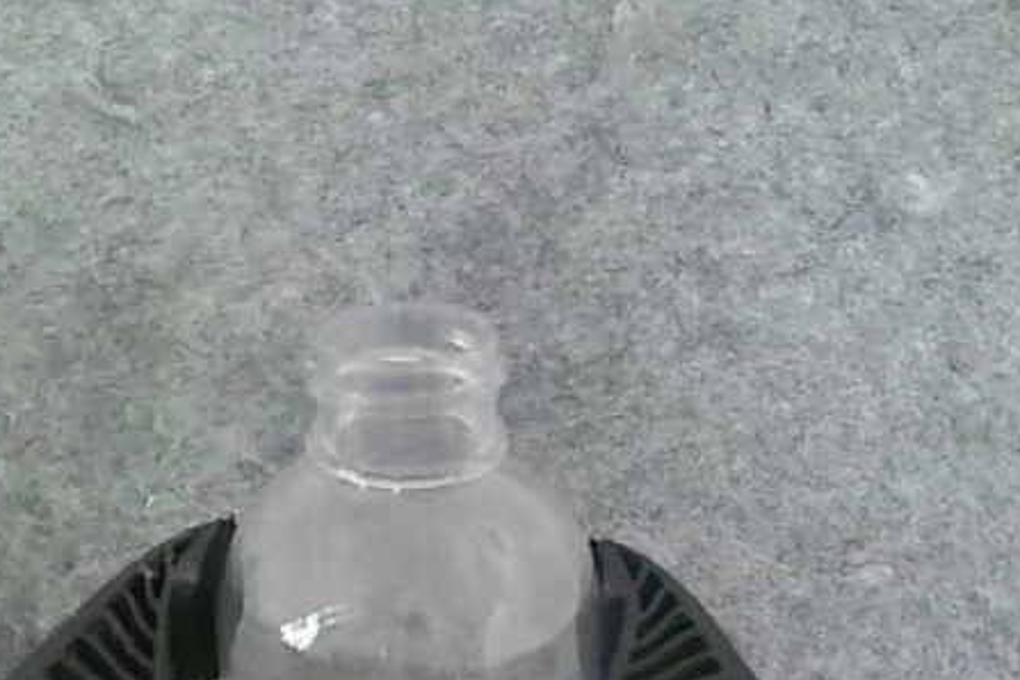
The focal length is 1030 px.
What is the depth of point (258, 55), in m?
0.321
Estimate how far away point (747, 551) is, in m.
0.260
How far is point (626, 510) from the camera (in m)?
0.264
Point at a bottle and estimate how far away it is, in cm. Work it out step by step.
Location: (409, 630)
Opposite edges: (222, 624), (596, 624)
Size in pixels = 596 - 222 = 374 px
Actual size: about 4.4 cm
Depth = focal length * actual size / size in pixels = 1030 * 4.4 / 374 = 12.1 cm
